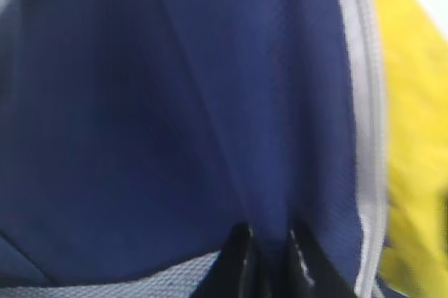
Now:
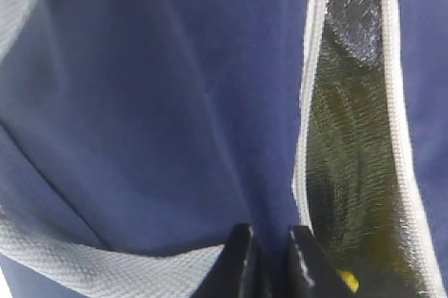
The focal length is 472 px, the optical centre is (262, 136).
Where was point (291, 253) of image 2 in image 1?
on the gripper
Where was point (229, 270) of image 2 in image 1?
on the gripper
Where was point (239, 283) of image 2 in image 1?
on the gripper
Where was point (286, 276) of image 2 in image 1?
on the gripper
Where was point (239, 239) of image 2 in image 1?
on the gripper
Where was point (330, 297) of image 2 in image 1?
on the gripper
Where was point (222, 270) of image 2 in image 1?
on the gripper
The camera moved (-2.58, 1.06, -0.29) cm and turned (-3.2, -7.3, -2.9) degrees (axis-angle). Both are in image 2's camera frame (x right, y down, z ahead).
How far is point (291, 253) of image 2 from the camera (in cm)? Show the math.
Same point in image 1: it moves with the camera, so can't triangulate
Estimated depth ≈ 10.0 cm
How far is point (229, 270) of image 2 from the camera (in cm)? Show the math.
Same point in image 1: it moves with the camera, so can't triangulate
Estimated depth ≈ 9.2 cm
